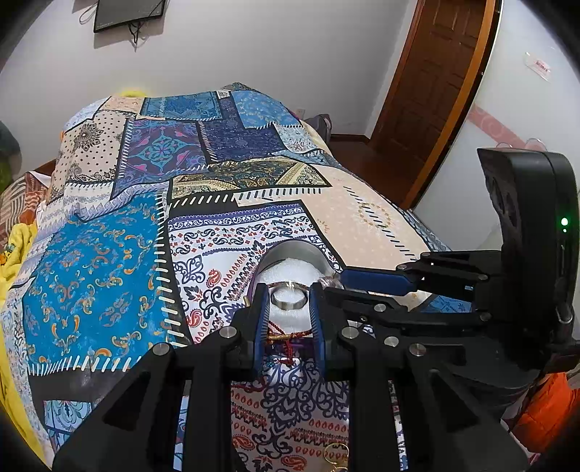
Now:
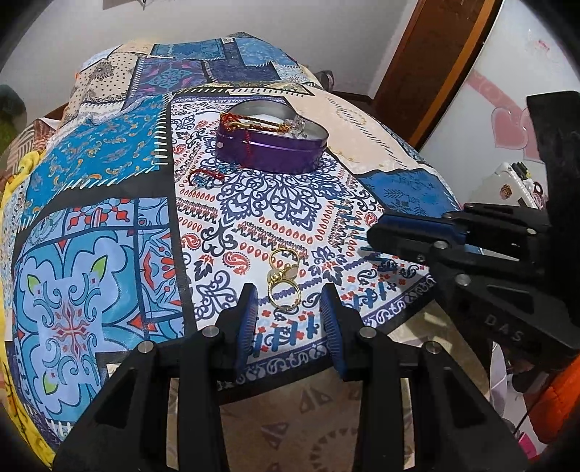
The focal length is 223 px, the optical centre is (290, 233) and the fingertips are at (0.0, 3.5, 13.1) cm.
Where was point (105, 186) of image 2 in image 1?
[120, 370]
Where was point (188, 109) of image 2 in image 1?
[191, 242]
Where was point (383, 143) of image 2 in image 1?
[411, 252]
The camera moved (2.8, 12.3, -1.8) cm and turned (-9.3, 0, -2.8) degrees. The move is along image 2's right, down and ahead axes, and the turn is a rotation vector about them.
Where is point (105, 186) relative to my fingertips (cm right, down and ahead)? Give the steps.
Match in image 1: (120, 370)
Lens distortion: too large to triangulate
Depth by eye ~ 14.2 cm
Right of the camera ~ -16.3 cm
Down from the camera ~ -4.2 cm
Offset = (right, down, depth) - fingertips = (-16.3, -4.2, 14.2) - (0.0, 3.5, 13.1) = (-16.3, -7.7, 1.1) cm
Between the fingers? no
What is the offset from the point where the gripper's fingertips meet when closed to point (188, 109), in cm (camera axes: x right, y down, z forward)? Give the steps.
Match in image 1: (191, 242)
Lens distortion: too large to triangulate
Depth by eye ~ 22.3 cm
Right of the camera ~ -12.6 cm
Down from the camera ~ -15.3 cm
Offset = (right, down, depth) - fingertips = (-12.6, -15.3, 22.3) - (0.0, 3.5, 13.1) = (-12.6, -18.8, 9.2) cm
Between the fingers? no
